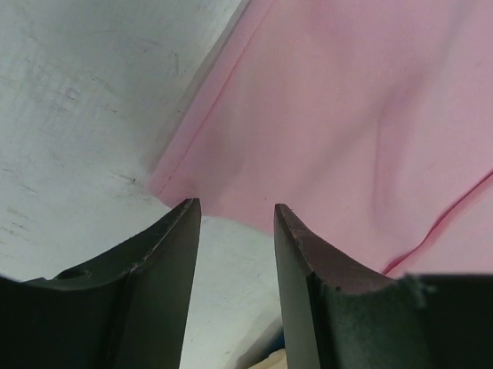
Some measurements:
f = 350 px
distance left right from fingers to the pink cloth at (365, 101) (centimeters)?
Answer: right 6.3
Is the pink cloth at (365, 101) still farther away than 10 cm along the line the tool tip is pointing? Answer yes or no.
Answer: No.
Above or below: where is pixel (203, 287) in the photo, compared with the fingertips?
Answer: Below.
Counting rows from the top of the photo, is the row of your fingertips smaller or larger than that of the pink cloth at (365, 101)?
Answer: Larger.
